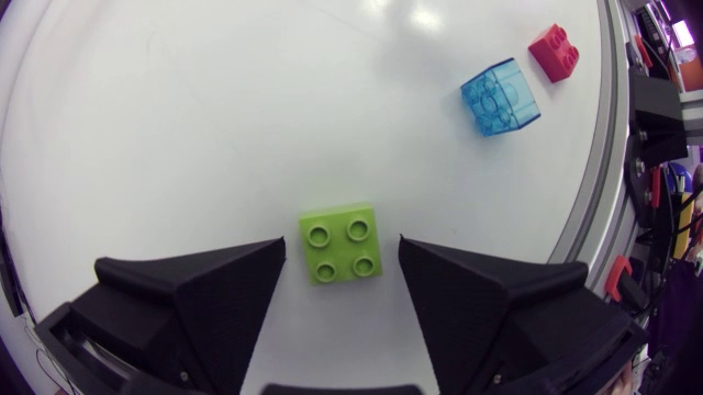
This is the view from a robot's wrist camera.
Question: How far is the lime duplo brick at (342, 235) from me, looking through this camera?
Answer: 0.100 m

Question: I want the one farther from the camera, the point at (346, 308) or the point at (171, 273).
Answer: the point at (346, 308)

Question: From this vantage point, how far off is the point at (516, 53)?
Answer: 0.119 m

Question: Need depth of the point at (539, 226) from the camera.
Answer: 0.123 m

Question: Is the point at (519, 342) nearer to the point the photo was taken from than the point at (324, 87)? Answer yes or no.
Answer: yes

